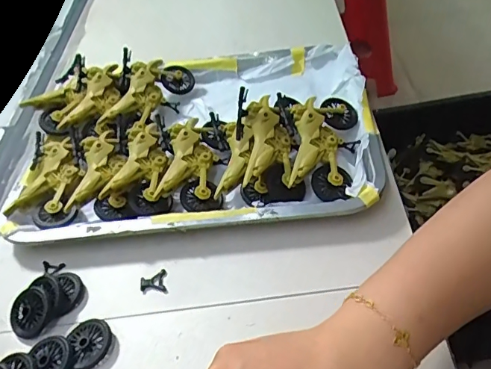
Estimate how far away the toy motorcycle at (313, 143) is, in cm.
43.2
